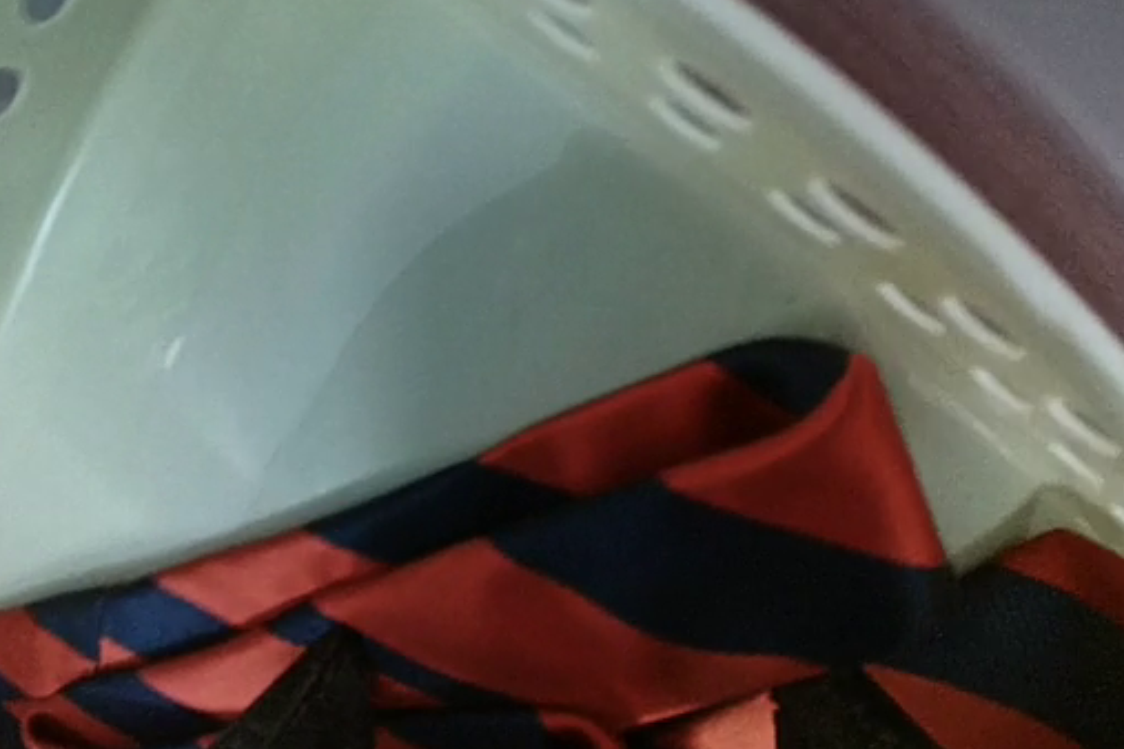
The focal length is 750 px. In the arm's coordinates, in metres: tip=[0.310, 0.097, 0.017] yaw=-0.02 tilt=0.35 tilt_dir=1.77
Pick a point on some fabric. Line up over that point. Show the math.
Fabric: at (588, 610)
Where the gripper would land: (575, 675)
Error right in the picture ≈ 0.003 m
Error up in the picture ≈ 0.014 m
Picture right, in the arm's axes = (cos(yaw), sin(yaw)) = (cos(-0.02), sin(-0.02)) = (1.000, -0.020)
Picture up, in the arm's axes = (-sin(yaw), cos(yaw)) = (0.020, 1.000)
Move = error right · picture right + error up · picture up = 0.003 · (1.000, -0.020) + 0.014 · (0.020, 1.000) = (0.003, 0.014) m
Goal = tip + move = (0.310, 0.097) + (0.003, 0.014) = (0.313, 0.111) m
Length of the move = √(0.003² + 0.014²) = 0.014 m
Lined up to begin with (within 0.02 m)? 0.014 < 0.02, so yes
